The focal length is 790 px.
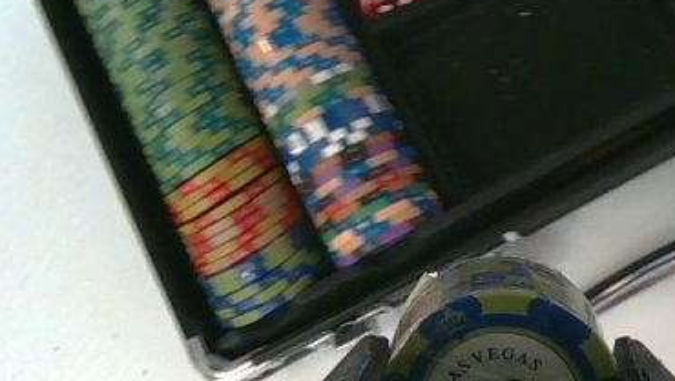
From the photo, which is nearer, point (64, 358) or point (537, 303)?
point (537, 303)

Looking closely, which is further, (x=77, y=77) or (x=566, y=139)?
(x=77, y=77)

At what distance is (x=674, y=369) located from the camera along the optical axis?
250mm

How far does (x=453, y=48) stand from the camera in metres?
0.291

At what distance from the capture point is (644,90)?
0.876ft

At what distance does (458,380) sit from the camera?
12.2 cm

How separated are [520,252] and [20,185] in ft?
0.661

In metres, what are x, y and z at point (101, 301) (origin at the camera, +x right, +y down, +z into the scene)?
(-0.088, 0.044, 0.325)

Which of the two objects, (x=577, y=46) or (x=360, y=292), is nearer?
(x=360, y=292)

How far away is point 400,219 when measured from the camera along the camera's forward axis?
0.246 meters

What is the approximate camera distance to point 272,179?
273mm

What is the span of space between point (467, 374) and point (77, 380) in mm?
239

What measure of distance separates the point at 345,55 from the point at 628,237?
11.5 centimetres

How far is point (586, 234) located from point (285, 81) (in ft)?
0.375

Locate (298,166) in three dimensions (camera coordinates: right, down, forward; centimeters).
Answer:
(-1.1, -0.7, 26.5)

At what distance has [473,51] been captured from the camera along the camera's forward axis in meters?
0.289

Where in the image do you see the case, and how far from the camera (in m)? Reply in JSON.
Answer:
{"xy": [557, 64], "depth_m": 0.279}

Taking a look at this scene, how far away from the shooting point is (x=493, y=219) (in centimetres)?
24.6
